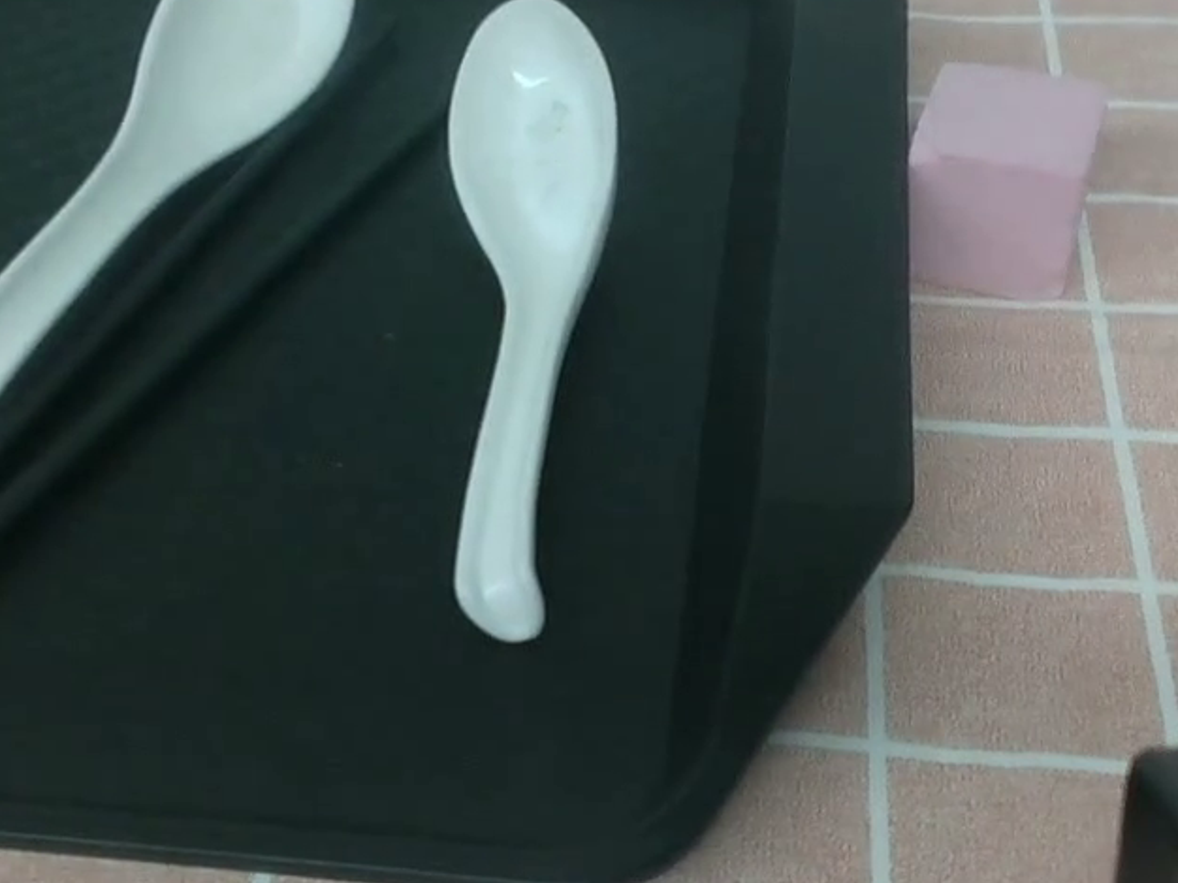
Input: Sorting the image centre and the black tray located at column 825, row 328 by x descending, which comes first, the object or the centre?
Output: the object
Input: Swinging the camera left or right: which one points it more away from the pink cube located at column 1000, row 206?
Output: left
